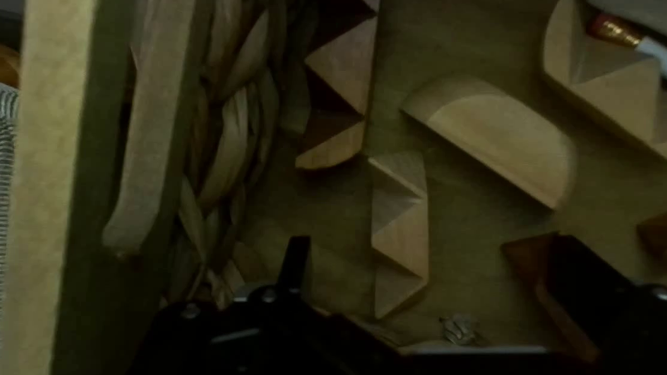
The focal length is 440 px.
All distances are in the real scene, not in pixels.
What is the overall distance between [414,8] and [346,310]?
0.424ft

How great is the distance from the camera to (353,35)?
15.0 cm

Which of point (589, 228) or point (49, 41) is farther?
point (589, 228)

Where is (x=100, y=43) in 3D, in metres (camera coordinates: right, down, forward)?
(-0.038, -0.024, 0.074)

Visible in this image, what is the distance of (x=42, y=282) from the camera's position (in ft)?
0.267

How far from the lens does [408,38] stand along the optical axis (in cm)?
16.9

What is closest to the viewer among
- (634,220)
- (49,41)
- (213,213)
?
(49,41)

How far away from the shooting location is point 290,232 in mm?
193

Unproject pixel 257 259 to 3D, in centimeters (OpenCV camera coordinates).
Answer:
(-3.3, 3.1, 19.3)

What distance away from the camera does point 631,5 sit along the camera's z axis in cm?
14.6

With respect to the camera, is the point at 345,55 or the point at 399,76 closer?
the point at 345,55

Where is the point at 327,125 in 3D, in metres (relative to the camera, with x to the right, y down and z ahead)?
(-0.002, -0.023, 0.165)

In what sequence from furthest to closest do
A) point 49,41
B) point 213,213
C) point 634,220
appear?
point 634,220 → point 213,213 → point 49,41

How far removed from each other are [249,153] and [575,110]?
0.124 m

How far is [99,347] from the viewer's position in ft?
0.334

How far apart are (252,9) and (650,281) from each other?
7.17 inches

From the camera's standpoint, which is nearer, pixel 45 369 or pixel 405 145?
pixel 45 369

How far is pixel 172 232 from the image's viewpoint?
0.128 metres

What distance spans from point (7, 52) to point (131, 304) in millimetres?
447

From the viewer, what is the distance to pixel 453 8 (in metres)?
0.164

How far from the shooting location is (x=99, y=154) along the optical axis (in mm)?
82

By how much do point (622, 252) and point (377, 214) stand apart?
102 millimetres

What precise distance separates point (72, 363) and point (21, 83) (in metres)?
0.057
